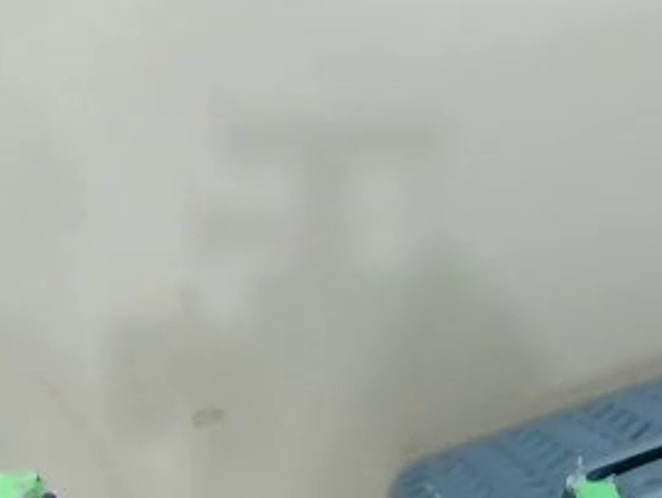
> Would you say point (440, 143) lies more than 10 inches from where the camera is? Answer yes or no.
Yes
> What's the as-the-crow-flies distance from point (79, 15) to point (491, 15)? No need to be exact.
17 centimeters
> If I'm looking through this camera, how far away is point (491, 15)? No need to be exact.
35 centimeters
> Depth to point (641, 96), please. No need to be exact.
36 centimeters
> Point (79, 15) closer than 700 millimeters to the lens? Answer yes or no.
Yes
